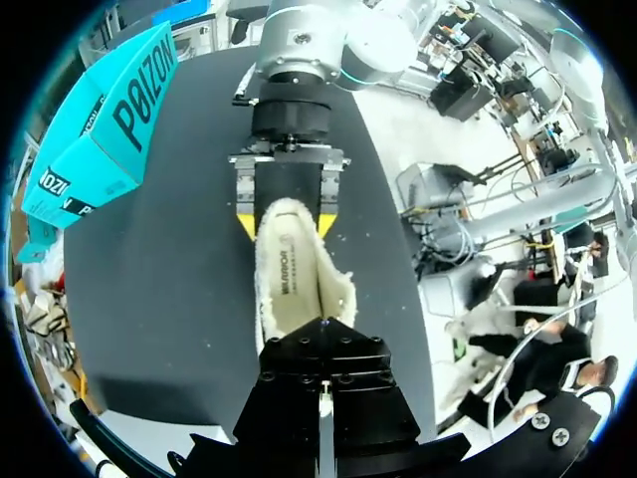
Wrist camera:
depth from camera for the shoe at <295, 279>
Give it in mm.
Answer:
247
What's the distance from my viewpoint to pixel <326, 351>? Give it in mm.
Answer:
78
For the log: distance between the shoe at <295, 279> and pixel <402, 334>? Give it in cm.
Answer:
19.5
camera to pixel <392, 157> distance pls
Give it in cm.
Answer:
129.5
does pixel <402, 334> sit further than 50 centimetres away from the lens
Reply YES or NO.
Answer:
NO
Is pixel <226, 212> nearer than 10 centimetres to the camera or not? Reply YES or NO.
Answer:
NO
